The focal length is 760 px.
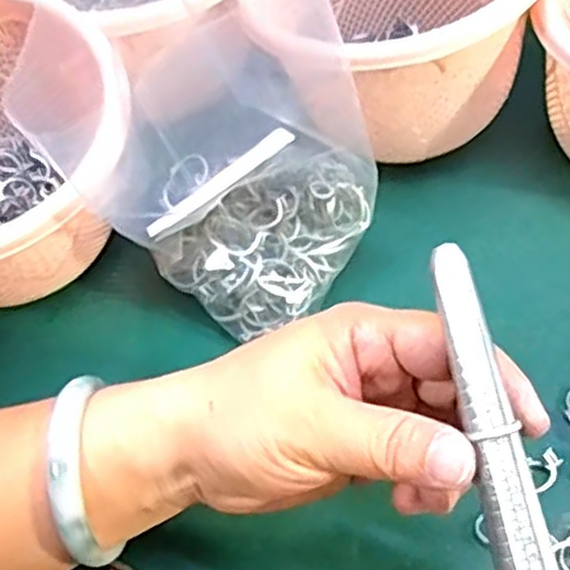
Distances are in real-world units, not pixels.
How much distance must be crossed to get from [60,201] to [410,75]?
162 mm

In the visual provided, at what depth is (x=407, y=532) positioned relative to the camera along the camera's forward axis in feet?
1.003

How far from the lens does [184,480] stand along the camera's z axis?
10.17 inches

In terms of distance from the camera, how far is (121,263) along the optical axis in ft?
1.332

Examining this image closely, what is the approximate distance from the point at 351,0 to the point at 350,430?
0.318 metres

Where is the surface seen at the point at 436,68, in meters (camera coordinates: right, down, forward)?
(0.069, -0.096, 0.352)

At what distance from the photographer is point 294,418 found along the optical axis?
0.758 ft

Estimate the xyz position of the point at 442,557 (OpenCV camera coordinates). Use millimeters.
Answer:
(65, 113, 297)

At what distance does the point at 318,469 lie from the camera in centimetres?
23.3

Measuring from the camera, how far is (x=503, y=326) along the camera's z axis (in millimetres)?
361

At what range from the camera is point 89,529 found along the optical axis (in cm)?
25.6

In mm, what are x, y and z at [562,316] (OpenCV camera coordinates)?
(136, 16, 361)

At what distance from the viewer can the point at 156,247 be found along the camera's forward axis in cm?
35.9

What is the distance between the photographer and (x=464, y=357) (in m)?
0.216

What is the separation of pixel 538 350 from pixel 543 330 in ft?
0.040
